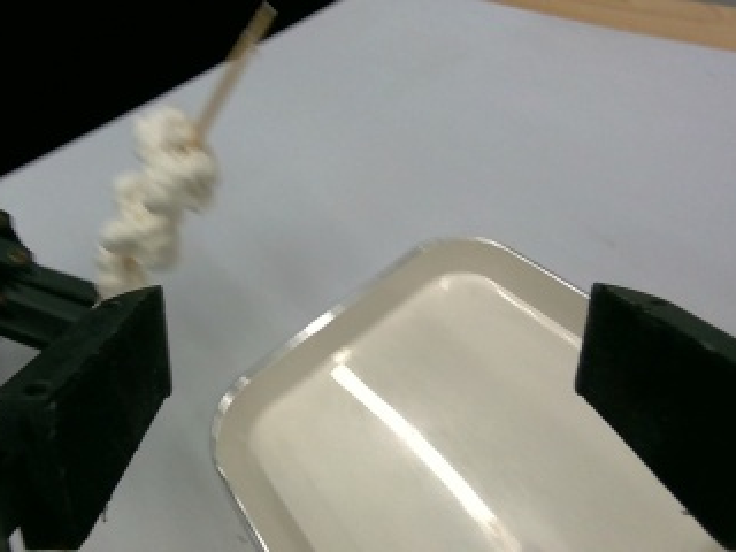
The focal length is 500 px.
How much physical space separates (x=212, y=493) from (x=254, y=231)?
0.492ft

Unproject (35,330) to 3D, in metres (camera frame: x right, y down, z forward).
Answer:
(-0.112, 0.018, 0.159)

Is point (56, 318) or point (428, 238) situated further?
point (428, 238)

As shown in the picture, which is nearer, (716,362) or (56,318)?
(716,362)

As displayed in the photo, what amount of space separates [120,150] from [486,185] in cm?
28.7

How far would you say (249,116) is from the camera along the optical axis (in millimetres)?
382

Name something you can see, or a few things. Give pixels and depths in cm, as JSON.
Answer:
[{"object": "tray", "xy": [440, 380], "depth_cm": 20.4}]

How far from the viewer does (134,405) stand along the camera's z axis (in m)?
0.082

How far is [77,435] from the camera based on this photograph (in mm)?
63

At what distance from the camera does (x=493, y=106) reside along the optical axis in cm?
32.7

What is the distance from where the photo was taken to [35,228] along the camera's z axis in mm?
332

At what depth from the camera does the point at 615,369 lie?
0.300 feet

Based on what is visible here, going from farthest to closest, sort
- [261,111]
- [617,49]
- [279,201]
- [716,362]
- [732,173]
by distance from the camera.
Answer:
[261,111] → [617,49] → [279,201] → [732,173] → [716,362]

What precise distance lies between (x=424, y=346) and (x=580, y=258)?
0.273 feet

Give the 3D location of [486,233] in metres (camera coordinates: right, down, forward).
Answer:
(0.058, -0.021, 0.255)

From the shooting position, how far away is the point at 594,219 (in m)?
0.248

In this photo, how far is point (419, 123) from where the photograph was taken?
331mm

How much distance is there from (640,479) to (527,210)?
0.446 feet
